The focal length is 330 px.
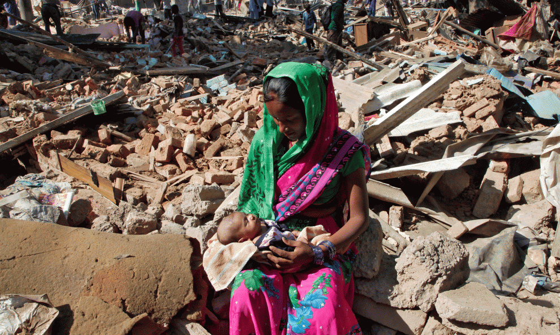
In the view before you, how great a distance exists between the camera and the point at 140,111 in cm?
651

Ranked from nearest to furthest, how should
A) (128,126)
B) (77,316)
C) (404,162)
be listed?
1. (77,316)
2. (404,162)
3. (128,126)

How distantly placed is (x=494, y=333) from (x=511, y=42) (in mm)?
12287

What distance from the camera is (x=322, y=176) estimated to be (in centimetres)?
210

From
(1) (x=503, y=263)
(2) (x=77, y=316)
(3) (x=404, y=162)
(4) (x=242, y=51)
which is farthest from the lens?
(4) (x=242, y=51)

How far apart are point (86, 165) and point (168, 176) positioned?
1.16m

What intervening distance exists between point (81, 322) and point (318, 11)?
2250 cm

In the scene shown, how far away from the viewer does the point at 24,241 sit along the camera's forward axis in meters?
2.10

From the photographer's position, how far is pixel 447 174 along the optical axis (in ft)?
12.6

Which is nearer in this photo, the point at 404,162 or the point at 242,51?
the point at 404,162

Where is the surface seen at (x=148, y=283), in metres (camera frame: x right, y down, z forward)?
(-0.80, 0.71, 1.98)

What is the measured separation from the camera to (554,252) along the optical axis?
9.43 feet

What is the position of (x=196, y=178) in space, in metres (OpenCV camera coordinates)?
(-1.07, 0.14, 4.16)

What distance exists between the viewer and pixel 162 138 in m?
5.37

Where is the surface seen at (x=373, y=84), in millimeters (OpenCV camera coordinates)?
(2002, -1789, 7020)

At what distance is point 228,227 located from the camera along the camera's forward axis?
2.04 metres

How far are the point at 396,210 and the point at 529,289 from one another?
124 centimetres

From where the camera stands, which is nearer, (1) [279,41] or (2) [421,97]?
(2) [421,97]

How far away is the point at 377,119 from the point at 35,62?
9.94m

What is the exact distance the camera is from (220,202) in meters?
3.32

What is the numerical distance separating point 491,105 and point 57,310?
225 inches

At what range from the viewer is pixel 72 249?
6.89 feet

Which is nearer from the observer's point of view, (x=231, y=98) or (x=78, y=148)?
(x=78, y=148)
